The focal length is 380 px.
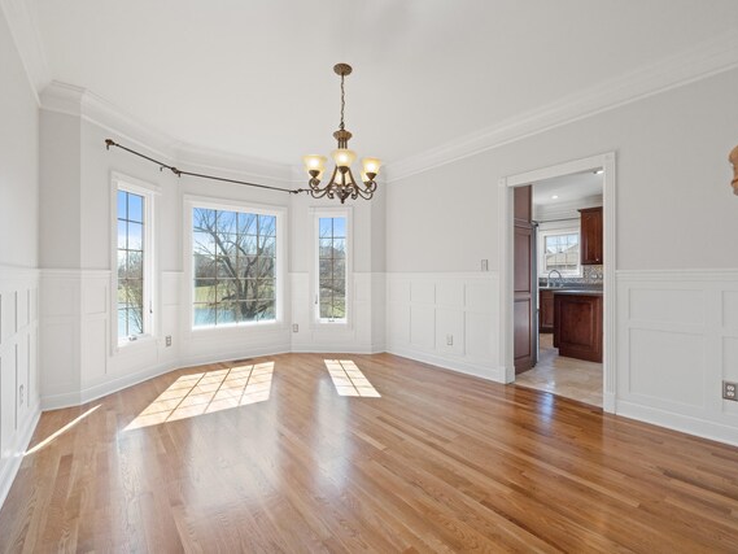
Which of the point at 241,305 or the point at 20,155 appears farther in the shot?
the point at 241,305

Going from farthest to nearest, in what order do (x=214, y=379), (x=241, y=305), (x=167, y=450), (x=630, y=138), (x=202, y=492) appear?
1. (x=241, y=305)
2. (x=214, y=379)
3. (x=630, y=138)
4. (x=167, y=450)
5. (x=202, y=492)

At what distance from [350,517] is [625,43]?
3.66m

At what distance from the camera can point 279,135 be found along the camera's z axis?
460 cm

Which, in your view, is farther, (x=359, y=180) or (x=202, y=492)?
(x=359, y=180)

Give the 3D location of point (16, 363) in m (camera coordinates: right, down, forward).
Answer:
(-2.36, 0.58, 2.65)

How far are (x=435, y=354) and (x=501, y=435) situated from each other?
2201 millimetres

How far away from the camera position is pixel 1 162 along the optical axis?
93.8 inches

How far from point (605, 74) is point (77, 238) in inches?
193

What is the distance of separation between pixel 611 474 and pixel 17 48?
482 centimetres

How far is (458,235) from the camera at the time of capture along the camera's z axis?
4.78 metres

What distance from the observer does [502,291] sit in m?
4.26

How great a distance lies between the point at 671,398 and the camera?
118 inches

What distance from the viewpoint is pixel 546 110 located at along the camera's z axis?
3733 millimetres

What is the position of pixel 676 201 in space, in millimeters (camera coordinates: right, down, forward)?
(2441, -597, 2968)

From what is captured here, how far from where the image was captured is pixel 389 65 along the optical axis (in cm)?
311

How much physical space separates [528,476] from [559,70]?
3.10m

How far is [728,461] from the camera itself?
2.48 meters

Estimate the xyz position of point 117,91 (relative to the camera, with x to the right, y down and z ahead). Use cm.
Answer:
(-231, -170, 361)

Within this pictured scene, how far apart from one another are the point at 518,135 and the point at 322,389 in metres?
3.41

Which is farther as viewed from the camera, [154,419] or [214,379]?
[214,379]

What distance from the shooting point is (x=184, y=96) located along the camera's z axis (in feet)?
12.1

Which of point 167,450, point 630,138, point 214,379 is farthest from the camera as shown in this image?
point 214,379
